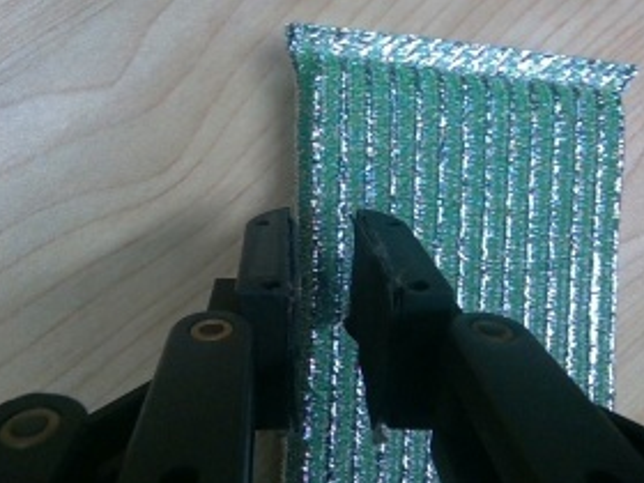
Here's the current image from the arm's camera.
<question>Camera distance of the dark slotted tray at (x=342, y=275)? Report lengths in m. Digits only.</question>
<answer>not in this picture</answer>
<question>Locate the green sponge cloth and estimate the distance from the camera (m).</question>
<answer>(x=465, y=226), 0.120 m</answer>
